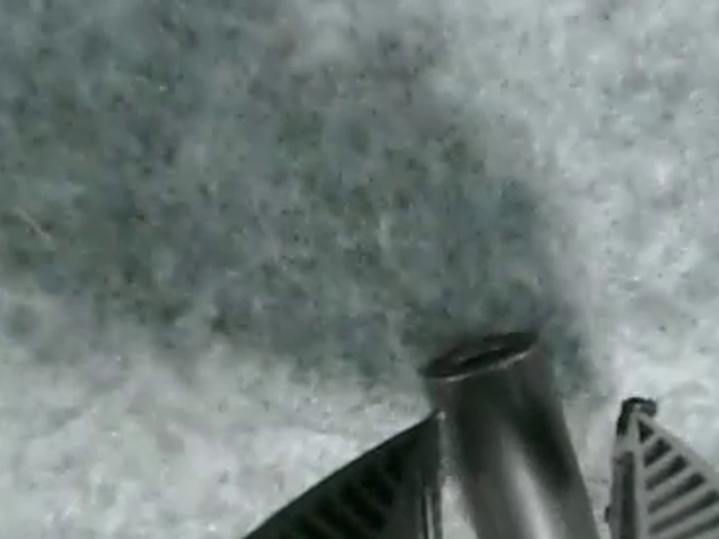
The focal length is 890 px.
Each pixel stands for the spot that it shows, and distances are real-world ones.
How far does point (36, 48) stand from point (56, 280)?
0.032m

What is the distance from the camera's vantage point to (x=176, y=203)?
13.1 centimetres

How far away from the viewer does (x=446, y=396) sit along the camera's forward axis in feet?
0.404

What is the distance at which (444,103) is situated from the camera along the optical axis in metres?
0.130

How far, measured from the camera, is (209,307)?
0.132 meters

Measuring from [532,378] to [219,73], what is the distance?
6.1 centimetres

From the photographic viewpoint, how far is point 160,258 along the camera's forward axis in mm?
131

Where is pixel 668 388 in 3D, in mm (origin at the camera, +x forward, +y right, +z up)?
(134, 48, -19)

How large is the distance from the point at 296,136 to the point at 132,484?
5.6 cm

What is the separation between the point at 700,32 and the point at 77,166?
9.2 centimetres

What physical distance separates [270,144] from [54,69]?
0.030m

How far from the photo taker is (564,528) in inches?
4.83

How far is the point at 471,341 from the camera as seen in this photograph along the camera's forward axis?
133 millimetres

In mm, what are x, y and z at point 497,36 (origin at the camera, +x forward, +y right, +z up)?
(129, 20, 34)

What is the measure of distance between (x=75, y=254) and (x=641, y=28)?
0.287 ft

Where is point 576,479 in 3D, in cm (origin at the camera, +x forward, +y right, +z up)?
(12.5, 3.1, -3.1)

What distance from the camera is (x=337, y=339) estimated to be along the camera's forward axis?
133 millimetres

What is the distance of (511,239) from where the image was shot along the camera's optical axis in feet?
0.432
